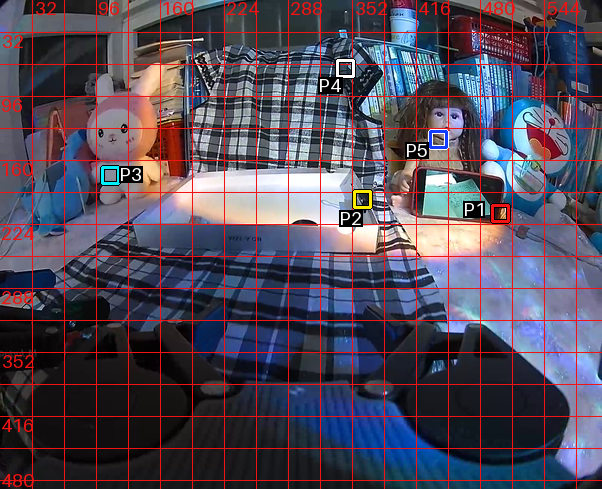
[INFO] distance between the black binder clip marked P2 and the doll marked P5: 0.203 m
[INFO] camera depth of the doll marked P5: 0.424 m
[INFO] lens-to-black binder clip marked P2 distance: 0.373 m
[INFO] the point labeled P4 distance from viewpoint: 0.439 m
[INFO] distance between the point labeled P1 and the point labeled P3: 0.765 m
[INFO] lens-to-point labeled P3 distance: 0.497 m
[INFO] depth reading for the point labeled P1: 0.389 m
